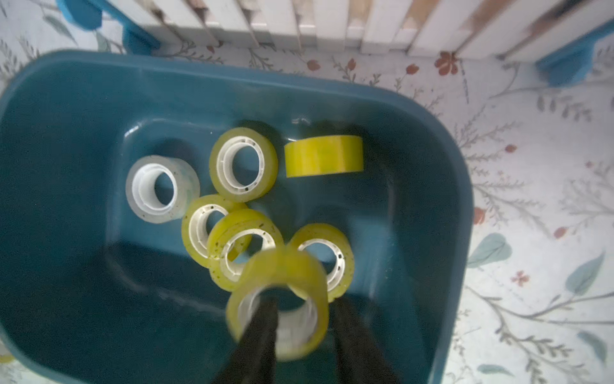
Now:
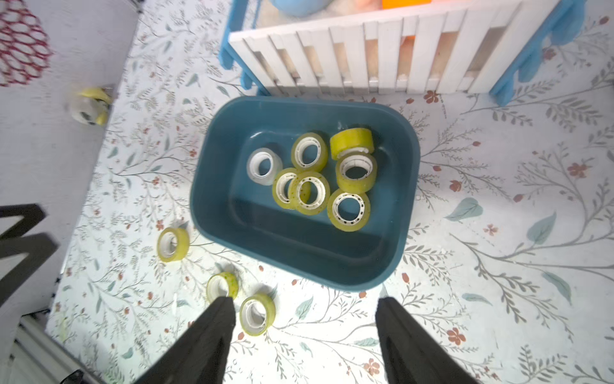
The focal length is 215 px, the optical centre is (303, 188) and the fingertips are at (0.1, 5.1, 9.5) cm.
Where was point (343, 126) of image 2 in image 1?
[308, 120]
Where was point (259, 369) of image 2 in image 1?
out of view
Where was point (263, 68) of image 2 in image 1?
out of view
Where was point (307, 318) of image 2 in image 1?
out of view
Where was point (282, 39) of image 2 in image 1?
out of view
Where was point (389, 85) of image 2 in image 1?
[384, 38]
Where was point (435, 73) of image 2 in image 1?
[470, 22]
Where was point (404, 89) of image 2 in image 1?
[406, 46]
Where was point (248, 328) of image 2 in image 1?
out of view
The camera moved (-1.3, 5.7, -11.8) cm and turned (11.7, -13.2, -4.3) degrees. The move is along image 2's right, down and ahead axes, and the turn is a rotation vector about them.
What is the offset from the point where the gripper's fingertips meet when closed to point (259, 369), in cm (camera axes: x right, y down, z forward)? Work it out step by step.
Match in image 1: out of view, so can't triangulate
Estimated depth ~ 26.9 cm
Right of the camera ~ -5.5 cm
Down from the camera ~ 21.1 cm
From the fingertips = (right, down, depth) - fingertips = (-5.5, 21.1, 26.9) - (0.1, 5.1, 9.5) = (-5.6, 16.0, 17.4) cm
If I closed now, would that point be between the fingertips? no
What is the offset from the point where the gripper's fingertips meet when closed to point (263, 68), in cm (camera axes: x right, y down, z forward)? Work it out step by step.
Match in image 1: out of view, so can't triangulate
Estimated depth ~ 27.2 cm
Right of the camera ~ -5.1 cm
Down from the camera ~ -14.1 cm
From the fingertips = (right, down, depth) - fingertips = (-5.1, -14.1, 27.2) - (0.1, 5.1, 9.5) = (-5.2, -19.2, 17.7) cm
If I closed now, would that point be between the fingertips? no
